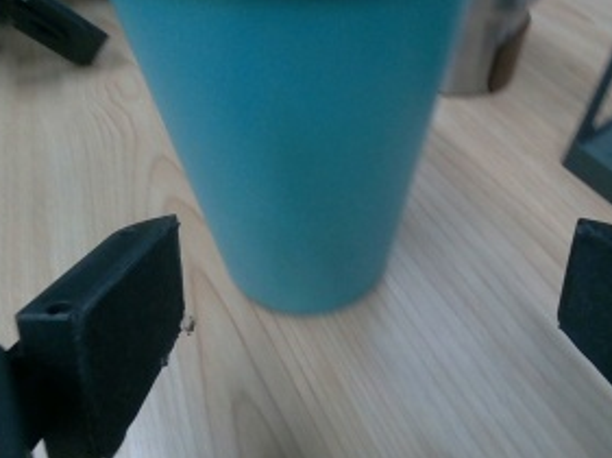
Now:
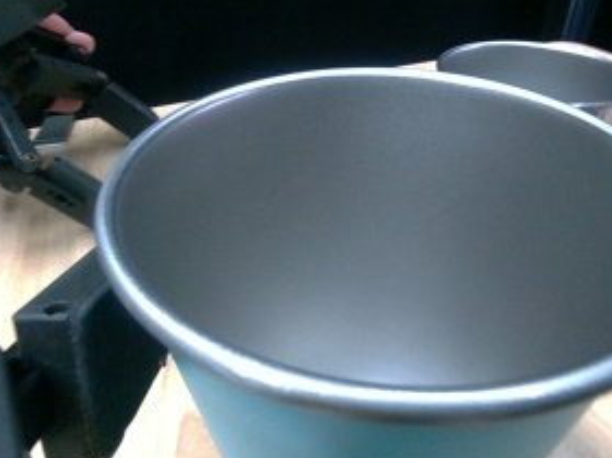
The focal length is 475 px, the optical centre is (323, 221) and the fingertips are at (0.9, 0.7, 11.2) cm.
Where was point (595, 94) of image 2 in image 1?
out of view
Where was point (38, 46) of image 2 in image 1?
out of view
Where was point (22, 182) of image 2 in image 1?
[5, 11]
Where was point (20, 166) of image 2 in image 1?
out of view
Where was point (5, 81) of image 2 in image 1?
out of view
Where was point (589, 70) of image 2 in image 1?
out of view
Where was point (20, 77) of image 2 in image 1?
out of view
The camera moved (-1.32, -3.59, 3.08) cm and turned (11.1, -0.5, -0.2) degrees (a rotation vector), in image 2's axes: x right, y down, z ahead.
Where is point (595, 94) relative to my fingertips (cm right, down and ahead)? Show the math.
Same point in image 1: out of view, so can't triangulate
Depth ≈ 20.6 cm
Right of the camera = (x − centre x) × depth / focal length = (595 − 323) × 20.6 / 475 = 11.8 cm
Down from the camera = (y − centre y) × depth / focal length = (94 − 221) × 20.6 / 475 = -5.5 cm
From the fingertips = (right, down, depth) − fingertips = (11.8, -5.5, 20.6) − (0.9, 0.7, 11.2) = (10.9, -6.2, 9.4) cm
Would the fingertips close on that exact spot? no
